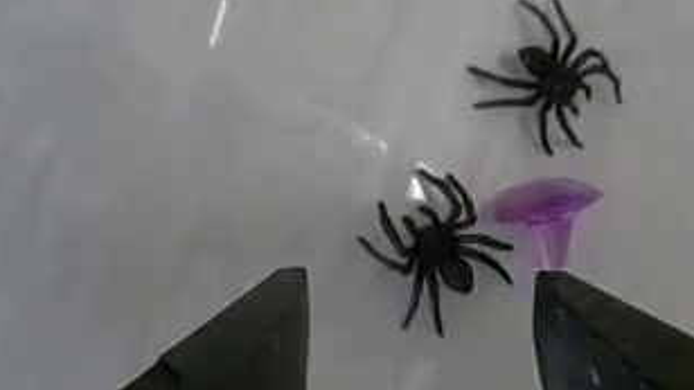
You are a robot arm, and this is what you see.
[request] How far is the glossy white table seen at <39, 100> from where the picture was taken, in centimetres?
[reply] 14.0 centimetres.
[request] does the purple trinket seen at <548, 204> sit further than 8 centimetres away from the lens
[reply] yes
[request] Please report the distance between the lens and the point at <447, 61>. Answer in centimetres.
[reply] Maybe 15.4 centimetres.
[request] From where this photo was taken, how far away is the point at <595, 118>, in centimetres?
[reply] Estimated at 16.1 centimetres.
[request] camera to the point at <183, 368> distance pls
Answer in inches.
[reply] I'd say 2.9 inches.
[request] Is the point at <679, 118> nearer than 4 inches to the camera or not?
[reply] no
